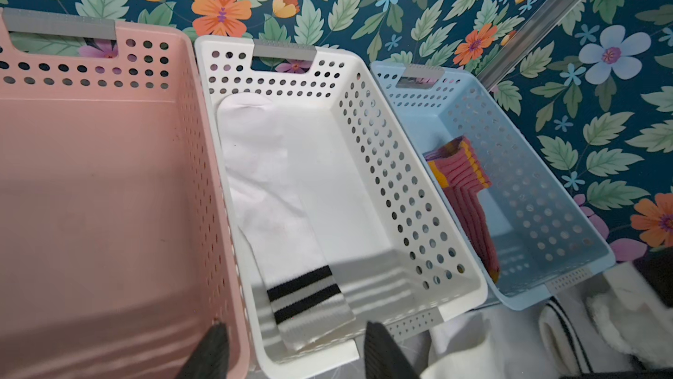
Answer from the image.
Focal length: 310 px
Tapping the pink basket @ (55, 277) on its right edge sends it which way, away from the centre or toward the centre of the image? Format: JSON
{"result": "away from the centre"}
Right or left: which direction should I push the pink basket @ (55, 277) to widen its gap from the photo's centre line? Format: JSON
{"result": "left"}
